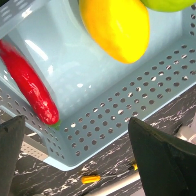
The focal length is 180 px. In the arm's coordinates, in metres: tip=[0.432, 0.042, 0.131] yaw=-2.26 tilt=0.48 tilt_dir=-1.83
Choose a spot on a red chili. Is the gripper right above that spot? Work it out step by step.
Red chili: at (27, 81)
Where the gripper would land: (40, 64)
Gap right in the picture ≈ -0.023 m
Gap up in the picture ≈ -0.003 m
Picture right, in the arm's axes = (cos(yaw), sin(yaw)) = (cos(-2.26), sin(-2.26)) = (-0.636, -0.772)
Picture up, in the arm's axes = (-sin(yaw), cos(yaw)) = (0.772, -0.636)
Move = gap right × picture right + gap up × picture up = -0.023 × (-0.636, -0.772) + (-0.003) × (0.772, -0.636) = (0.012, 0.020) m
Goal = tip + move = (0.432, 0.042) + (0.012, 0.020) = (0.444, 0.062) m
Distance to move = √(0.012² + 0.020²) = 0.023 m
Lined up (within 0.02 m)? 0.023 ≥ 0.02, so no
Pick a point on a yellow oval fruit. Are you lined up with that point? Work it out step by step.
Yellow oval fruit: at (114, 26)
Where the gripper would land: (40, 64)
Gap right in the picture ≈ 0.073 m
Gap up in the picture ≈ 0.051 m
Picture right, in the arm's axes = (cos(yaw), sin(yaw)) = (cos(-2.26), sin(-2.26)) = (-0.636, -0.772)
Picture up, in the arm's axes = (-sin(yaw), cos(yaw)) = (0.772, -0.636)
Move = gap right × picture right + gap up × picture up = 0.073 × (-0.636, -0.772) + 0.051 × (0.772, -0.636) = (-0.007, -0.089) m
Goal = tip + move = (0.432, 0.042) + (-0.007, -0.089) = (0.425, -0.047) m
Distance to move = √((-0.007)² + (-0.089)²) = 0.089 m
Lined up (within 0.02 m)? 0.089 ≥ 0.02, so no
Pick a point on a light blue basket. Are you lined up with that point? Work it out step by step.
Light blue basket: at (137, 81)
Where the gripper would land: (40, 64)
Gap right in the picture ≈ 0.149 m
Gap up in the picture ≈ -0.052 m
Picture right, in the arm's axes = (cos(yaw), sin(yaw)) = (cos(-2.26), sin(-2.26)) = (-0.636, -0.772)
Picture up, in the arm's axes = (-sin(yaw), cos(yaw)) = (0.772, -0.636)
Move = gap right × picture right + gap up × picture up = 0.149 × (-0.636, -0.772) + (-0.052) × (0.772, -0.636) = (-0.135, -0.082) m
Goal = tip + move = (0.432, 0.042) + (-0.135, -0.082) = (0.297, -0.040) m
Distance to move = √((-0.135)² + (-0.082)²) = 0.158 m
Lined up (within 0.02 m)? 0.158 ≥ 0.02, so no
